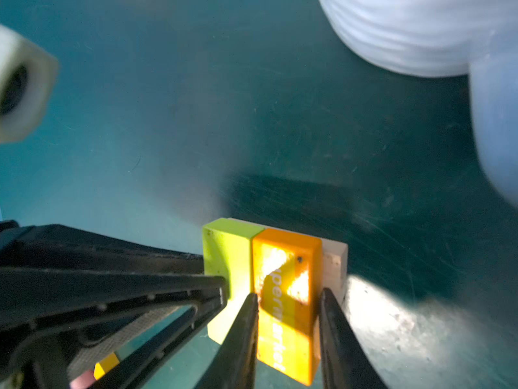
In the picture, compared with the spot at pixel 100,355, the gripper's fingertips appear higher.
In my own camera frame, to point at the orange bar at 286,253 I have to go up.
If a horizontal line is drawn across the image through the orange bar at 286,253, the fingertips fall below it.
